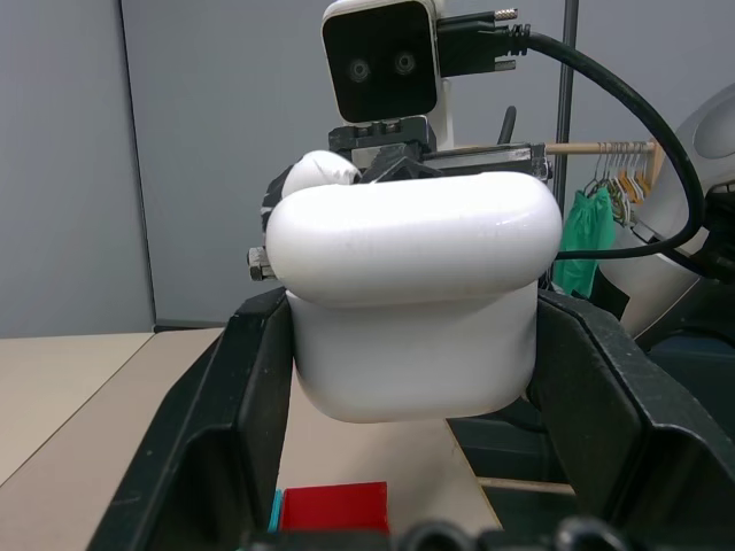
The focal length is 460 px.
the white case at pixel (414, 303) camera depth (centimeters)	8
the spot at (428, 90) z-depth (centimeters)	17
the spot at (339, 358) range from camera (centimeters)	9
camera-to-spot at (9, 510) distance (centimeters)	34
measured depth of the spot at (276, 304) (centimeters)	9
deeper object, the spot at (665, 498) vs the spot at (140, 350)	spot at (140, 350)
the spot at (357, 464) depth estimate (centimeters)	37
